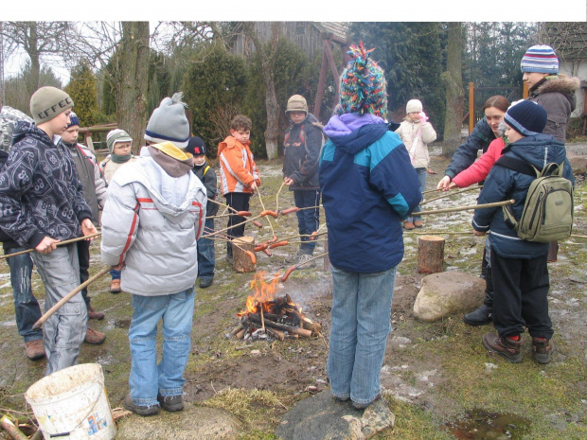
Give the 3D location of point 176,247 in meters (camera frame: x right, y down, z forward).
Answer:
(-0.70, 0.16, 2.87)

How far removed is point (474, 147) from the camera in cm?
479

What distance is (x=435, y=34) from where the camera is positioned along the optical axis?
16.5 meters

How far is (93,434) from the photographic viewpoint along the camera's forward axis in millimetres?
2721

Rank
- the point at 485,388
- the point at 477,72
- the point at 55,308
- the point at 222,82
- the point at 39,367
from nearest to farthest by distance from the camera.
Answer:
1. the point at 55,308
2. the point at 485,388
3. the point at 39,367
4. the point at 222,82
5. the point at 477,72

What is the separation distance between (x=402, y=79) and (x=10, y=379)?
48.6ft

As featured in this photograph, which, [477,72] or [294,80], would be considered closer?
[294,80]

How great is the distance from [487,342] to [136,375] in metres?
2.69

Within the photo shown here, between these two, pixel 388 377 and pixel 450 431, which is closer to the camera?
pixel 450 431

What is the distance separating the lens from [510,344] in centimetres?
370

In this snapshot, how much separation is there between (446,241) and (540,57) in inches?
124

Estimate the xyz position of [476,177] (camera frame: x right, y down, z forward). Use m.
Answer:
(1.63, -0.38, 4.27)

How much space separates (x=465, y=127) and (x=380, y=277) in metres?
23.2

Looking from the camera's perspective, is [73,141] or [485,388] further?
[73,141]

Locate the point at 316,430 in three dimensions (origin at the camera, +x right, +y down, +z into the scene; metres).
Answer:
(0.14, 1.24, 2.84)

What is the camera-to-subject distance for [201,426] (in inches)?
112

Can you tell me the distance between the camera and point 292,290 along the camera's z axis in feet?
17.4

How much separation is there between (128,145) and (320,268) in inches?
107

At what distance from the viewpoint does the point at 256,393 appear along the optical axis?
3.38 metres

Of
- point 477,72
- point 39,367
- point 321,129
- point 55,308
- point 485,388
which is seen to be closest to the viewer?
point 55,308

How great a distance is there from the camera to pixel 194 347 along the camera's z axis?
4.25m

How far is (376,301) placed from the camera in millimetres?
2803

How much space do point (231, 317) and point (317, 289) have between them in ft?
3.50
